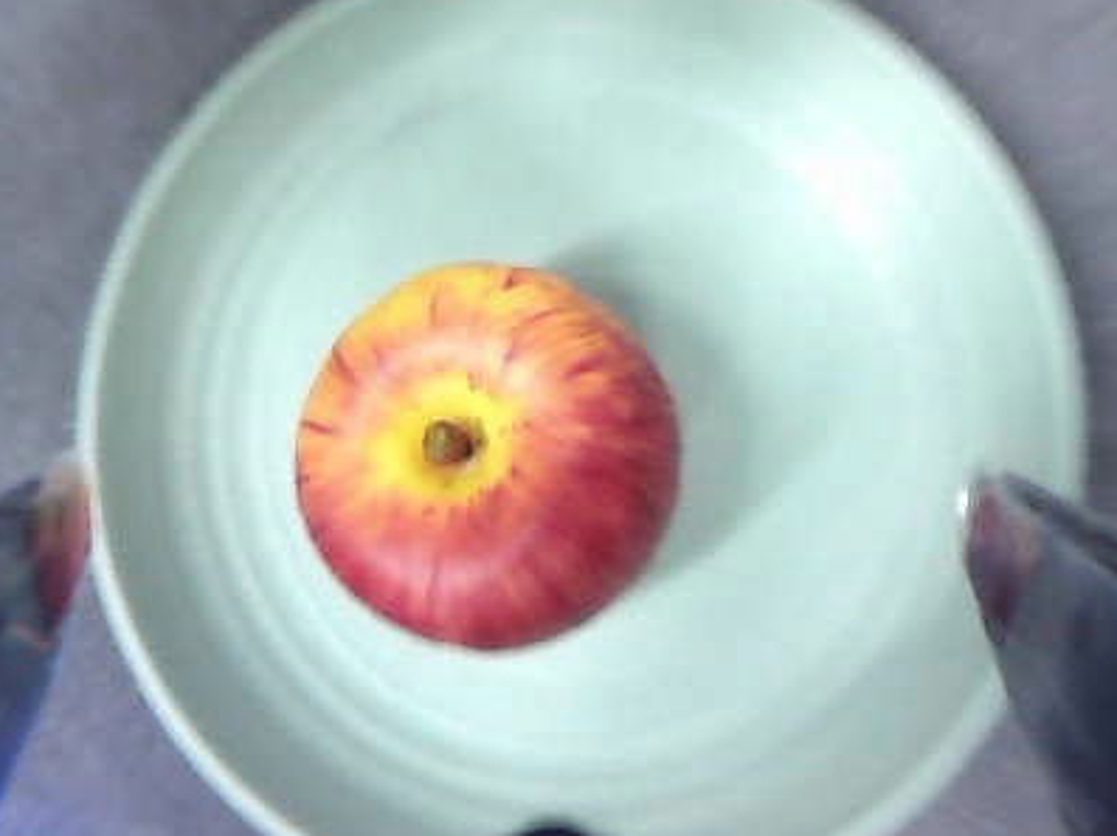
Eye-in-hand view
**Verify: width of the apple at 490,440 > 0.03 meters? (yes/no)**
yes

